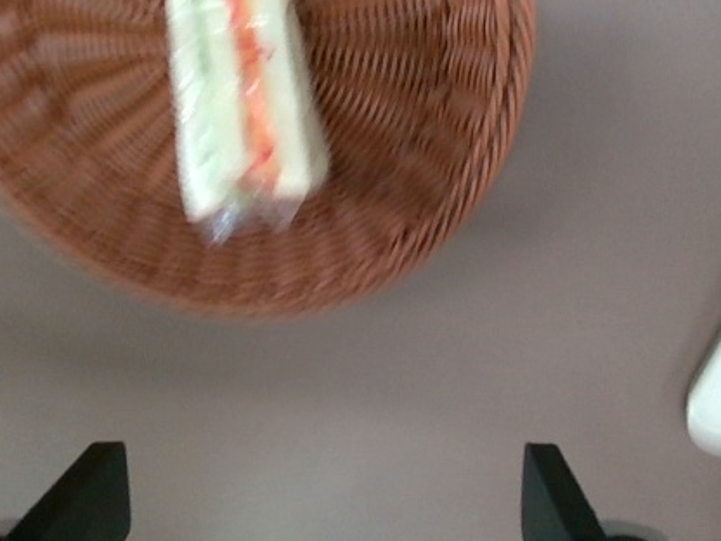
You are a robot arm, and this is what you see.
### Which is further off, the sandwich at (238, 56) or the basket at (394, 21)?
the basket

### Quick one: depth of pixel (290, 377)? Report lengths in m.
0.468 m

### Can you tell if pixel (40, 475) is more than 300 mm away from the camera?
yep

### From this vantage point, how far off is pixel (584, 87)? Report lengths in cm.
35.6 cm

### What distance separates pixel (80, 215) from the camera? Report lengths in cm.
37.7 cm

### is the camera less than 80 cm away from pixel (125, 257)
yep

